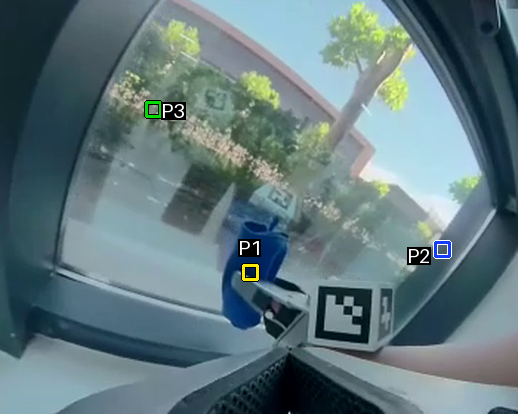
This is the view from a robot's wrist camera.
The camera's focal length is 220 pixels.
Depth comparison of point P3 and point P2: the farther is point P2.
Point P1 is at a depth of 0.278 metres.
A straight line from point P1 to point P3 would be 0.239 metres long.
